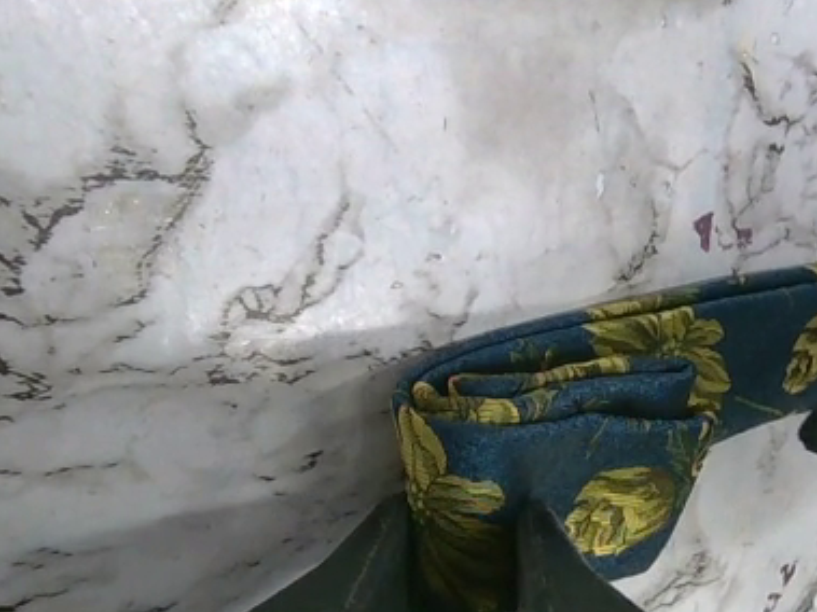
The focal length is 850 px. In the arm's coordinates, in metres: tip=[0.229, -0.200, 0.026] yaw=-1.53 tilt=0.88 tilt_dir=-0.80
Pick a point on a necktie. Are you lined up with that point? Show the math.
Necktie: pixel (589, 414)
Where the gripper would land if it went straight down: (464, 516)
Offset right in the picture ≈ 0.018 m
Offset up in the picture ≈ 0.017 m
Picture right, in the arm's axes = (cos(yaw), sin(yaw)) = (cos(-1.53), sin(-1.53)) = (0.041, -0.999)
Picture up, in the arm's axes = (-sin(yaw), cos(yaw)) = (0.999, 0.041)
Move = offset right × picture right + offset up × picture up = 0.018 × (0.041, -0.999) + 0.017 × (0.999, 0.041) = (0.018, -0.017) m
Goal = tip + move = (0.229, -0.200) + (0.018, -0.017) = (0.247, -0.217) m
Length of the move = √(0.018² + (-0.017)²) = 0.025 m
Lined up (within 0.02 m)? 0.025 ≥ 0.02, so no
